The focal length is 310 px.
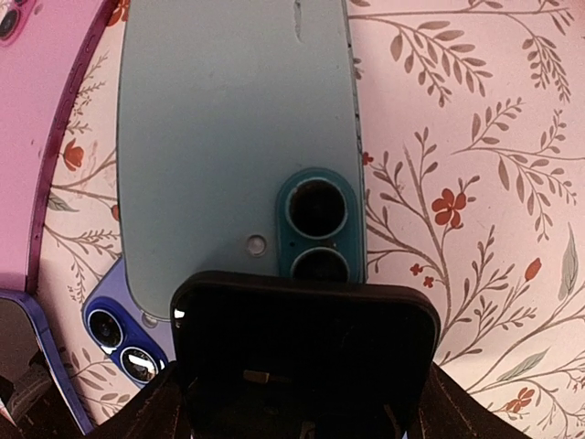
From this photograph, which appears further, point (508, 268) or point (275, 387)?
point (508, 268)

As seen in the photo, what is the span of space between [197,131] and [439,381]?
0.097 metres

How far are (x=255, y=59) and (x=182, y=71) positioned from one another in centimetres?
2.2

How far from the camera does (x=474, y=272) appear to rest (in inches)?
3.78

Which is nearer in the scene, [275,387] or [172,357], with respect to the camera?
[275,387]

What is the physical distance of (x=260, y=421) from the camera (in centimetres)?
7.5

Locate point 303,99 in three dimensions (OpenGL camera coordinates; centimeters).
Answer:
(0.3, 3.2, -8.0)

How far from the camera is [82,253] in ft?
0.327

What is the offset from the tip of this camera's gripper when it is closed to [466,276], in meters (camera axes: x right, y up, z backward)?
(0.059, 0.032, -0.003)

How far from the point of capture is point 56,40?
0.083 m

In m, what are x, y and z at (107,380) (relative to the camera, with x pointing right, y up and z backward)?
(-0.081, -0.071, -0.106)

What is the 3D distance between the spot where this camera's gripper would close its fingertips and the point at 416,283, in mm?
50

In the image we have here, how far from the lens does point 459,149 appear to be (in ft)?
0.300

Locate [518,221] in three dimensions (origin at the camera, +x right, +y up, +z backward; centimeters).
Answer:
(8.2, -0.1, -9.3)

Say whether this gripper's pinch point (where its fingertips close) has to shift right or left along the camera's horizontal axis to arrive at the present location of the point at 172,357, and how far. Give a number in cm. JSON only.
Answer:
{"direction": "left", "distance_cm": 4.3}

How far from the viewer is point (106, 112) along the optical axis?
93mm

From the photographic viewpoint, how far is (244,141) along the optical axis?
0.082 m

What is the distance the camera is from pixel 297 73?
0.263ft

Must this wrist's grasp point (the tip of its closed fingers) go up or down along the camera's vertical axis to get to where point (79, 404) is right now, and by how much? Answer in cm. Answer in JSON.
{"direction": "down", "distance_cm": 3.3}

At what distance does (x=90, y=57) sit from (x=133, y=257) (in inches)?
3.11

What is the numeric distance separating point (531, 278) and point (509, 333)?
2.4 centimetres

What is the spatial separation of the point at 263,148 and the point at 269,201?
0.56 inches

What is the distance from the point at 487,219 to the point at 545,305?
0.169 ft

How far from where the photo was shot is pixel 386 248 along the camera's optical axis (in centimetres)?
9.6
